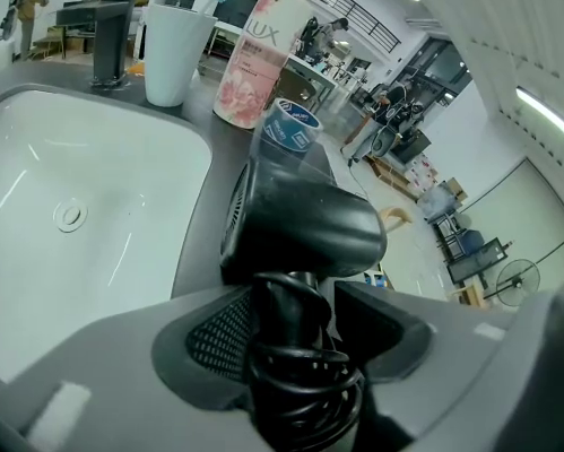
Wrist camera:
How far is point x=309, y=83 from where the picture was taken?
1341 millimeters
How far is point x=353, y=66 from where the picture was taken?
5113 millimeters
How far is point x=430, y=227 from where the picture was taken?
2737 millimeters
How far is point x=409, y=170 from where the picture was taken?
2894 millimeters
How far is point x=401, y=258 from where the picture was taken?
1712 millimeters
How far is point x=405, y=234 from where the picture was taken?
2035 millimeters
